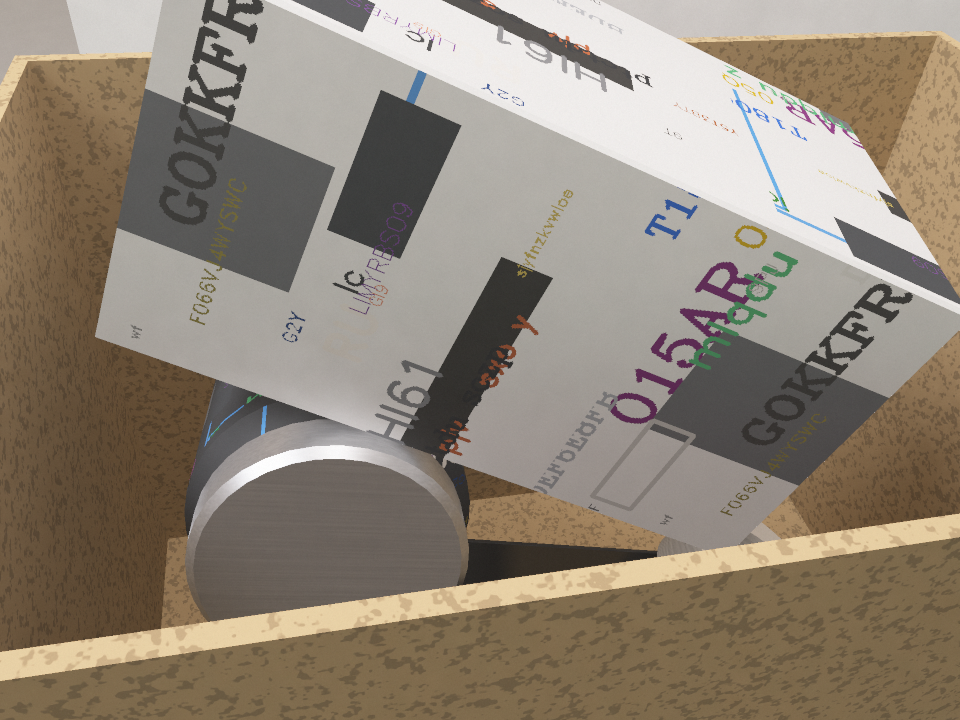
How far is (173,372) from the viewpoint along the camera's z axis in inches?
12.92

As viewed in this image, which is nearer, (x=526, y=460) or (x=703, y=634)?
(x=703, y=634)

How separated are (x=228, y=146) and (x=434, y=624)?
8.6 cm

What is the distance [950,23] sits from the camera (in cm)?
61.7

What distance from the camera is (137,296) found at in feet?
0.556

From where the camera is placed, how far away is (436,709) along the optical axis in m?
0.135

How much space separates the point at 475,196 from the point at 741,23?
1.734ft

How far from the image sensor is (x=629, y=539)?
15.78 inches

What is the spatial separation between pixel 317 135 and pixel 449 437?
7.2cm

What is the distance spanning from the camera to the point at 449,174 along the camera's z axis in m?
0.149

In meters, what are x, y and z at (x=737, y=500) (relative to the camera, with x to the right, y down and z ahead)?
(0.058, 0.032, 0.197)

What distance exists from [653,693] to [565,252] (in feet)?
0.254

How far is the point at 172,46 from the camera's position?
0.452 ft

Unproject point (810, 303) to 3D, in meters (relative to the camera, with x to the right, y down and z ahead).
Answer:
(0.061, -0.010, 0.162)

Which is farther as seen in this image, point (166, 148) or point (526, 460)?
point (526, 460)

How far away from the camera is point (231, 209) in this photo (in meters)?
0.156

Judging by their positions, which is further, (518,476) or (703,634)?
(518,476)

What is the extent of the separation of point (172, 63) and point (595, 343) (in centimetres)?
9.0

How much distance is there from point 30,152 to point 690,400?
0.190 metres

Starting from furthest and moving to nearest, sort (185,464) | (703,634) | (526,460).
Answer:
(185,464) → (526,460) → (703,634)

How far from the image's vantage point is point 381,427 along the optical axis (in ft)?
0.618

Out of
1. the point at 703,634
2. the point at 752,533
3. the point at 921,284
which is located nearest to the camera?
the point at 703,634

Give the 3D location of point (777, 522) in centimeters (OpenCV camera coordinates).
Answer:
(14.1, 7.7, 41.3)
